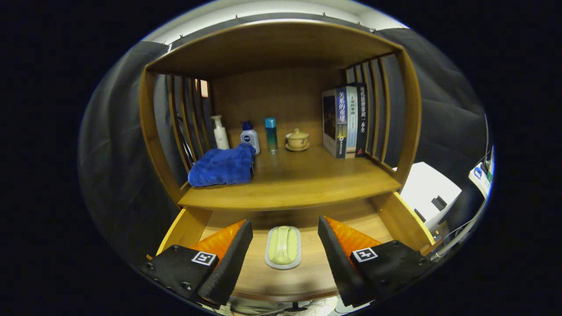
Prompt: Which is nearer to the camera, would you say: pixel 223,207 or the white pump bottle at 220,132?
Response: pixel 223,207

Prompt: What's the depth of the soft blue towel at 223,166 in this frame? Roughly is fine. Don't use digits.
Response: twelve inches

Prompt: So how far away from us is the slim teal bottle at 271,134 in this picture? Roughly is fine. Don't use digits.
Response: nineteen inches

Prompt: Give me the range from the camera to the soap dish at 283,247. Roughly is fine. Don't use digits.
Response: nine inches

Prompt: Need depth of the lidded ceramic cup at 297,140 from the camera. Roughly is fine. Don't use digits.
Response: nineteen inches

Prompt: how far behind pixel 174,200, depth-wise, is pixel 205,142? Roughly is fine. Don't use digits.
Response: seven inches

